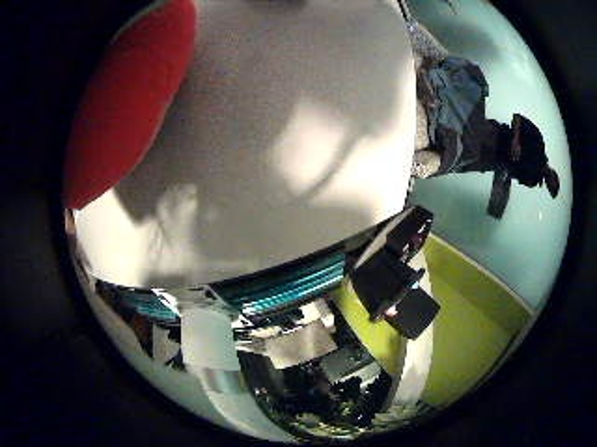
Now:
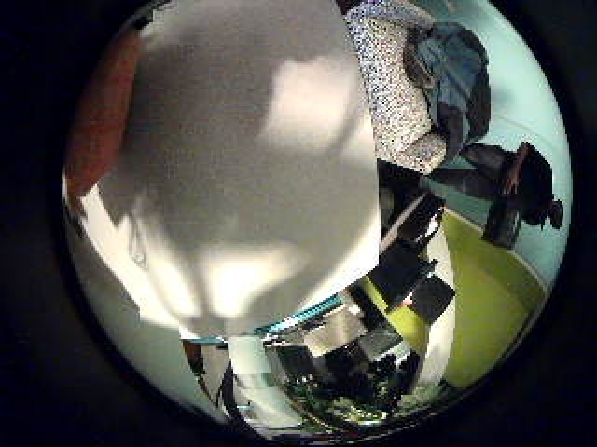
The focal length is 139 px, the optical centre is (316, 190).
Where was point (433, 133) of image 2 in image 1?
[429, 149]
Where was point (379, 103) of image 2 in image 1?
hidden
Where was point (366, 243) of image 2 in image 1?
[403, 157]
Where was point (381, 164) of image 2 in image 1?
hidden
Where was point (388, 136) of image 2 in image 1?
hidden
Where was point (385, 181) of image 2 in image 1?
hidden
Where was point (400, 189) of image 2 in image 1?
hidden
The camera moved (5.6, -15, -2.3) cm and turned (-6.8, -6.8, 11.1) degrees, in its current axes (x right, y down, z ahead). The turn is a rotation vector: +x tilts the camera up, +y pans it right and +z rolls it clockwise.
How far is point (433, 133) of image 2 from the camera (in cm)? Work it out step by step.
Match in image 1: (429, 149)
Lens distortion: too large to triangulate
Depth by eye ≈ 62.2 cm
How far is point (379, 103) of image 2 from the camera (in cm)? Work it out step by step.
Match in image 1: hidden, so can't triangulate
Depth by eye ≈ 51.6 cm
